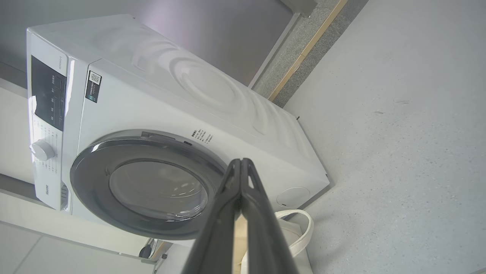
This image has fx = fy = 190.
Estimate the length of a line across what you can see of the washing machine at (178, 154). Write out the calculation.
Actual span ≈ 70.2 cm
Edges: (173, 43), (183, 240)
Apparent span = √((183 - 173)² + (240 - 43)²) = 197 px
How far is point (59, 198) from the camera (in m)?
0.61
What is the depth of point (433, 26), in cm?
53.7
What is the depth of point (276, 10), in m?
1.13
